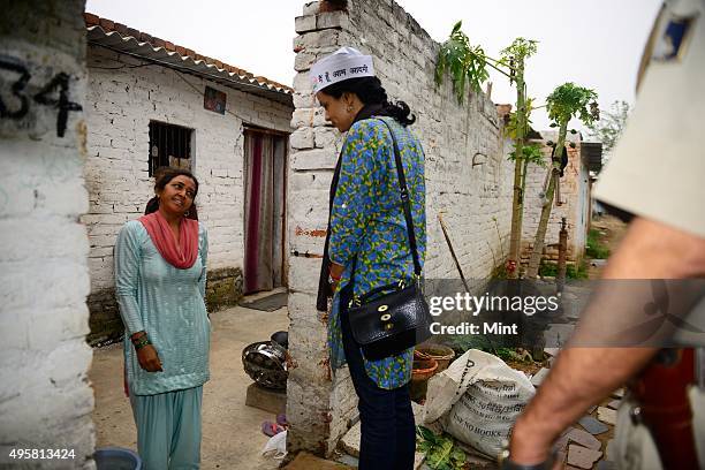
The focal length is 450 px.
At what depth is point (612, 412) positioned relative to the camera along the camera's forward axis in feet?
12.9

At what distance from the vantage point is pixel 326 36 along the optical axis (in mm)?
2793

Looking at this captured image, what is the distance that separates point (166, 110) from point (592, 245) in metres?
14.6

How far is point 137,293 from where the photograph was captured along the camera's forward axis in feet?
7.61

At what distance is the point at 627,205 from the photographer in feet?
2.41

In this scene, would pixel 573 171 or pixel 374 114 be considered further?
pixel 573 171

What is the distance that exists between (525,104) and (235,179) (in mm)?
4442

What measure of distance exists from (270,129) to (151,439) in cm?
604

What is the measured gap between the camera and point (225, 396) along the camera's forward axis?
401 centimetres

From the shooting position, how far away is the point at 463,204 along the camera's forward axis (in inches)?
244

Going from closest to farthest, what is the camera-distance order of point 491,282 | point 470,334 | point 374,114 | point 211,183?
point 374,114 < point 470,334 < point 211,183 < point 491,282

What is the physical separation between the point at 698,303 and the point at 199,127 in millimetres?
6383

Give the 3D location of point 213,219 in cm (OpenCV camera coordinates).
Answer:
(-204, -23, 665)

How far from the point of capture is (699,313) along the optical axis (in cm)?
79

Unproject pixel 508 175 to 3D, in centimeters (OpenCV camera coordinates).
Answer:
(348, -132, 1010)

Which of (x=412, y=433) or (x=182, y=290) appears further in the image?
(x=182, y=290)

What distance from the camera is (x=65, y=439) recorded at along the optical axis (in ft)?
4.09

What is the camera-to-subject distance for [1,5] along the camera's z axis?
1038mm

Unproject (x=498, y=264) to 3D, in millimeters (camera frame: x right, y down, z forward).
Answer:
(2974, 600, 9250)

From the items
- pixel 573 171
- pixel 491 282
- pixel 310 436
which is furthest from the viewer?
pixel 573 171

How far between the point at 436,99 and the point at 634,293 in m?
4.23

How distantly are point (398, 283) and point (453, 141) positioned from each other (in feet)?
12.7

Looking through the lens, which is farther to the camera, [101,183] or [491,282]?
[491,282]
